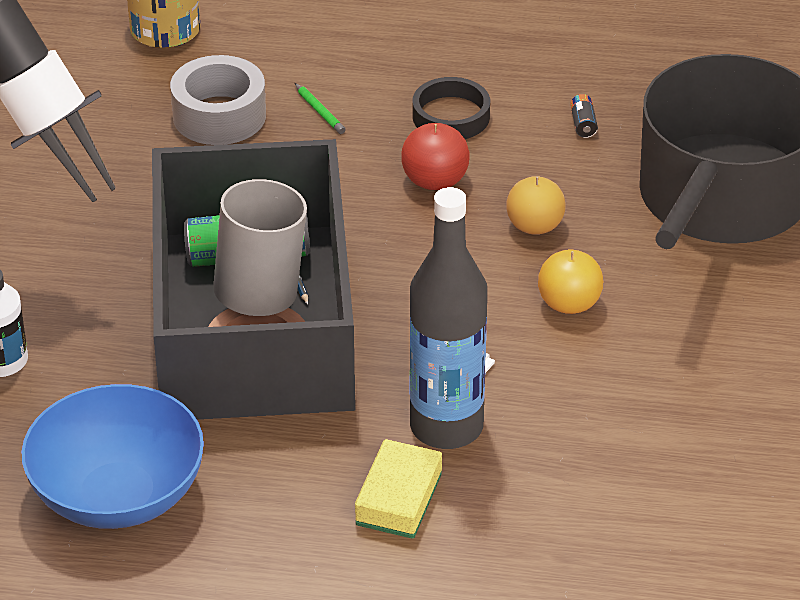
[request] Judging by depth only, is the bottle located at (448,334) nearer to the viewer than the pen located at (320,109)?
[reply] Yep
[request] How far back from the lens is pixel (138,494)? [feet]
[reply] 8.1 ft
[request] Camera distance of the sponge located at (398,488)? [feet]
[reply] 8.0 ft
